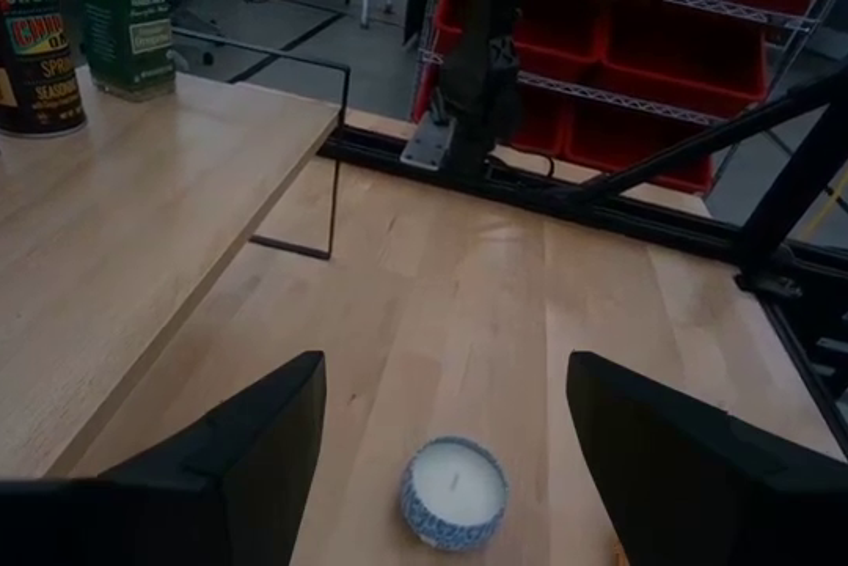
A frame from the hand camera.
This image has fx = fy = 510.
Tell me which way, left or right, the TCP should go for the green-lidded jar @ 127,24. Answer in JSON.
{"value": "left"}
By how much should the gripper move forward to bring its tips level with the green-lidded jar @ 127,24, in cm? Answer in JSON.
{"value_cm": 26.1}
